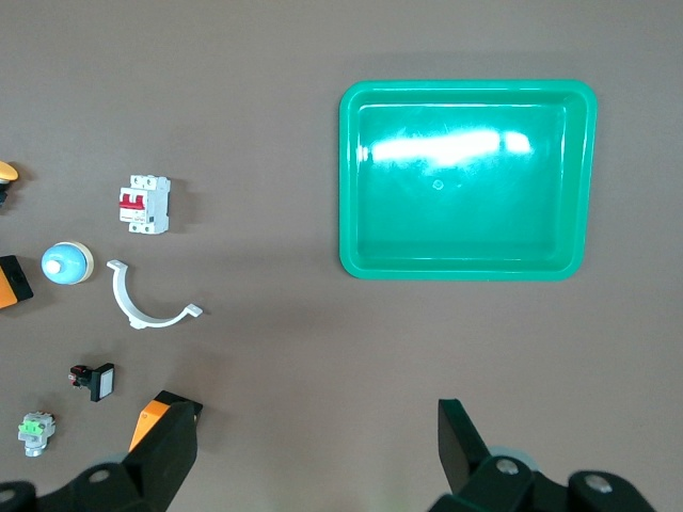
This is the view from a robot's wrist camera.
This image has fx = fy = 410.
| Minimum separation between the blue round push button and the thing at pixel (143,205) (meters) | 0.091 |
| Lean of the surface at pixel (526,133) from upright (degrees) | 89 |
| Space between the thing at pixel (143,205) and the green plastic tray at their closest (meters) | 0.240 |
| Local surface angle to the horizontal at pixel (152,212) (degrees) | 87 |
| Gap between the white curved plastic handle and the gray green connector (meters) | 0.211 |
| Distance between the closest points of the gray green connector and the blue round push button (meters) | 0.225 |
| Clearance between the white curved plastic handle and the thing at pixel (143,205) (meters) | 0.066 |
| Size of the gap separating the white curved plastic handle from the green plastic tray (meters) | 0.222 |
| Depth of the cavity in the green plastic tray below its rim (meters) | 0.027 |
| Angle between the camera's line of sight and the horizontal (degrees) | 80 |
